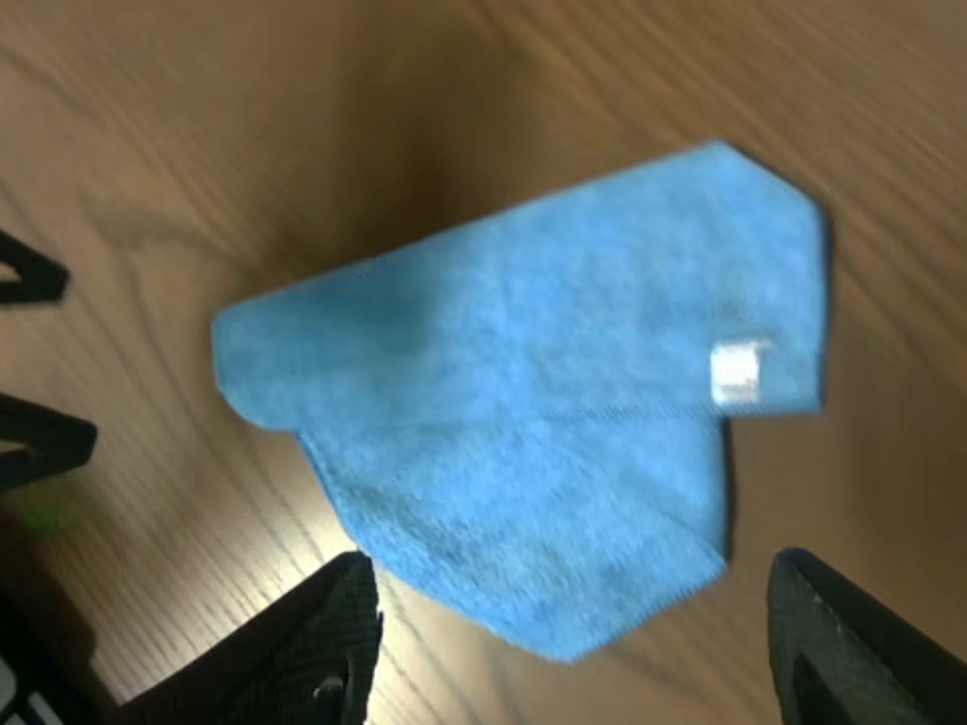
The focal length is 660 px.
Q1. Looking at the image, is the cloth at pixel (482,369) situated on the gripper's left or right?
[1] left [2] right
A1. 1

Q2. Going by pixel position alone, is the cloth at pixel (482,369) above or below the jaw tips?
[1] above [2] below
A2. 1

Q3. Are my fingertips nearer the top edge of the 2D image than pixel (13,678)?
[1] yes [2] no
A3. 1

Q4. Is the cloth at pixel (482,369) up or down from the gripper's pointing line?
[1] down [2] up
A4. 1

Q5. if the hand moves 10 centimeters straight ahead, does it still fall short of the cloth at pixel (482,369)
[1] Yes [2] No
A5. 1

